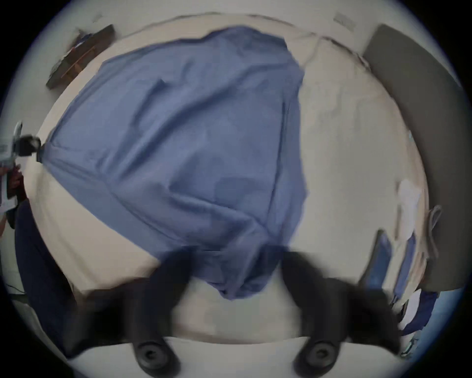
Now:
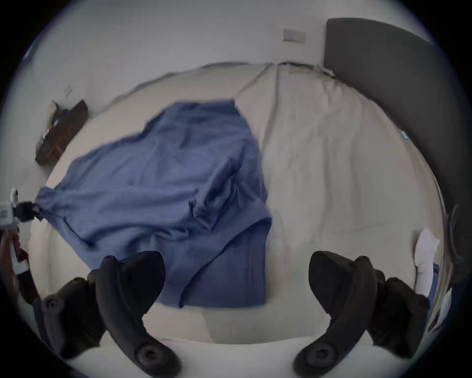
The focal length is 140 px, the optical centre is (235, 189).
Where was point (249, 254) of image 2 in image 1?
[290, 100]
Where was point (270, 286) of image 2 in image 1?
[303, 118]
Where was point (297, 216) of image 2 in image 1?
[319, 99]
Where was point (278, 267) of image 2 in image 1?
[308, 112]
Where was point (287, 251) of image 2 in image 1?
[313, 108]
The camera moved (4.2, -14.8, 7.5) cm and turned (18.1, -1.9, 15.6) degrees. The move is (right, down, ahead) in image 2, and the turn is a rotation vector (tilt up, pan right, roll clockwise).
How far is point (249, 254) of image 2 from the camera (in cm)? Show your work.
Same point in image 1: (290, 100)
Lens distortion: too large to triangulate
Depth by eye ≈ 12.1 cm
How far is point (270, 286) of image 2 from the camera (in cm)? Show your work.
Same point in image 1: (303, 118)
Lens distortion: too large to triangulate
Depth by eye ≈ 10.2 cm
